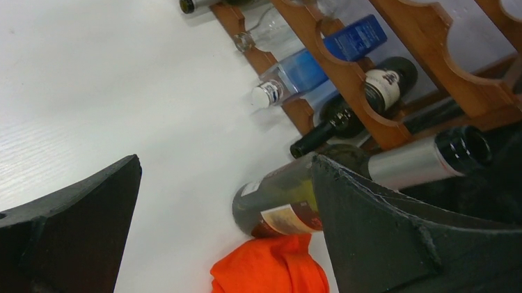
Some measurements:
To come in line with the gripper, should the rack @ <419, 21> be moved right or left in this photo?
Left
Relative position in the image: is the orange cloth @ <271, 266> right or left of the rack @ <419, 21>?
Left
Assuming the orange cloth @ <271, 266> stays put, should the rack @ <419, 21> be carried down or up in the picture to reach it?
Down
